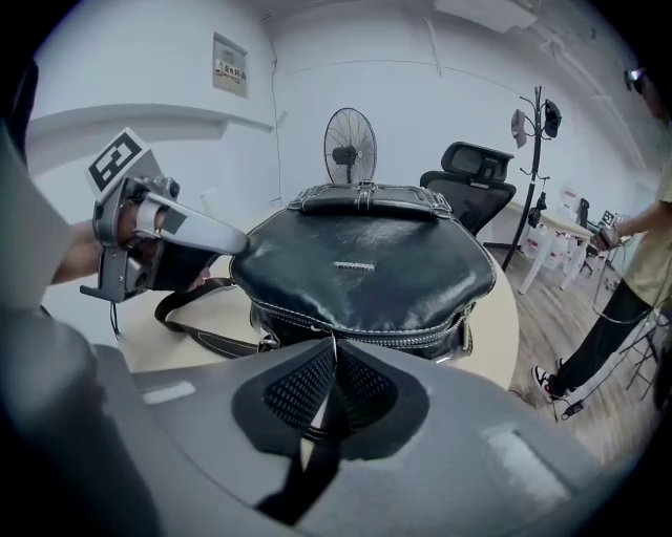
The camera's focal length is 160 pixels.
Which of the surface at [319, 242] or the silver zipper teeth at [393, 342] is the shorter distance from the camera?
The silver zipper teeth at [393, 342]
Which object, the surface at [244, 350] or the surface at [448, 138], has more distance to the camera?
The surface at [448, 138]
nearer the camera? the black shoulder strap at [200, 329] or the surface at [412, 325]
The surface at [412, 325]
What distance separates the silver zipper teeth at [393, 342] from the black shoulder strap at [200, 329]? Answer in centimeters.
23.7 cm
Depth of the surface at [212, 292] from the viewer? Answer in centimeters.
24.1 cm
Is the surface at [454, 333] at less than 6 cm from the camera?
No
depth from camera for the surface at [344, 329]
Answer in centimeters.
10.2 cm
